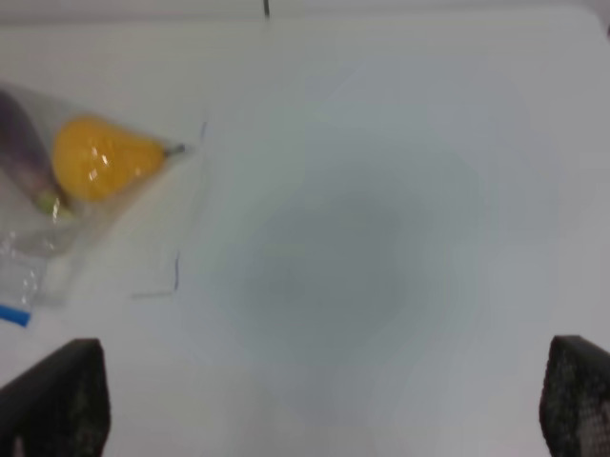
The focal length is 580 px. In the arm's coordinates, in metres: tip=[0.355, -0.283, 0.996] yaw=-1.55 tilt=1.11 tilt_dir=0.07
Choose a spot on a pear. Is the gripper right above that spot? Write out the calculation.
Pear: pixel (100, 157)
Where the gripper would land: below the picture
Error right in the picture ≈ -0.179 m
Error up in the picture ≈ 0.306 m
Picture right, in the arm's axes = (cos(yaw), sin(yaw)) = (cos(-1.55), sin(-1.55)) = (0.021, -1.000)
Picture up, in the arm's axes = (-sin(yaw), cos(yaw)) = (1.000, 0.021)
Move = error right · picture right + error up · picture up = -0.179 · (0.021, -1.000) + 0.306 · (1.000, 0.021) = (0.302, 0.185) m
Target = tip + move = (0.355, -0.283) + (0.302, 0.185) = (0.657, -0.098) m
Length of the move = √(0.302² + 0.185²) = 0.354 m
Lined up (within 0.02 m)? 0.354 ≥ 0.02, so no
